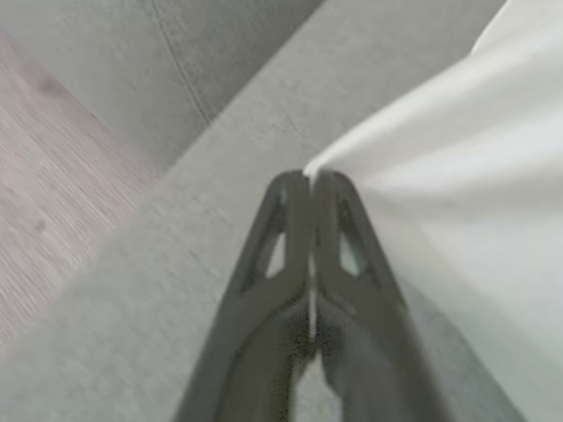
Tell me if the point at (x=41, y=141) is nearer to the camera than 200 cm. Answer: Yep
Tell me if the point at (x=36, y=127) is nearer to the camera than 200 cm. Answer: Yep
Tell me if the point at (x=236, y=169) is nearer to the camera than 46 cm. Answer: Yep
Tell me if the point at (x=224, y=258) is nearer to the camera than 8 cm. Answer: Nope
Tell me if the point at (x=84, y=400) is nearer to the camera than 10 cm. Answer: Nope
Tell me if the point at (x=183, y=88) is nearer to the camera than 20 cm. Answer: Nope
